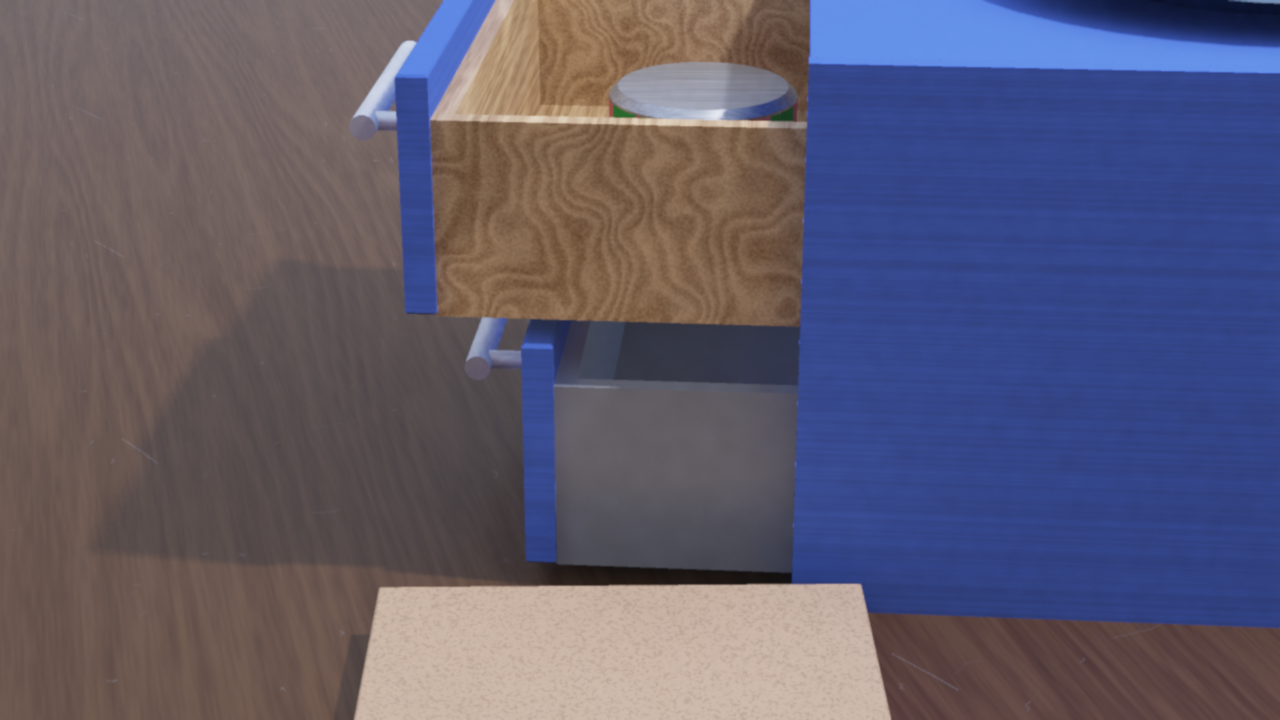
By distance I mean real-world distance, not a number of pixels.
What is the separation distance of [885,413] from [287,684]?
24.3 cm

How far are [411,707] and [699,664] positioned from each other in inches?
4.06

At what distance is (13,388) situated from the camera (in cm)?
103.6

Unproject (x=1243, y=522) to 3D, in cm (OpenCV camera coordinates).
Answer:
(22.8, 6.1, 81.4)

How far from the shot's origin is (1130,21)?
81.1 centimetres

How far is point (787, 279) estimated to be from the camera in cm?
80.4

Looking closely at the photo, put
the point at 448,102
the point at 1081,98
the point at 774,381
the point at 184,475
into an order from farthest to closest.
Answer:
the point at 774,381 > the point at 184,475 > the point at 448,102 > the point at 1081,98

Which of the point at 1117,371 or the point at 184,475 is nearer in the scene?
the point at 1117,371

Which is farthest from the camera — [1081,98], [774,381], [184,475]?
[774,381]

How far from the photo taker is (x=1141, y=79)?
74.9cm

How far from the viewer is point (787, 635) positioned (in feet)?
2.57

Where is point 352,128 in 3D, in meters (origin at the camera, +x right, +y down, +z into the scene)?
(-0.117, -0.094, 0.878)

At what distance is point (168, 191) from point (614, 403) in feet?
1.83

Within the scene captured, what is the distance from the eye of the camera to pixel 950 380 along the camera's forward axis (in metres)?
0.80

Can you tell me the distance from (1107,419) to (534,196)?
0.748 feet

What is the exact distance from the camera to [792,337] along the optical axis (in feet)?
3.49

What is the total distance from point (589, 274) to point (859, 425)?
4.57 inches

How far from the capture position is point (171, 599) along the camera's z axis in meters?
0.85

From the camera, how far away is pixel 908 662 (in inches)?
31.79

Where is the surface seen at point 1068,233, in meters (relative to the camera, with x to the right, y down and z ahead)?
(0.154, -0.045, 0.774)

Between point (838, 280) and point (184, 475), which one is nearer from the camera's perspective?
point (838, 280)

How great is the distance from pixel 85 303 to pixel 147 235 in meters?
0.10
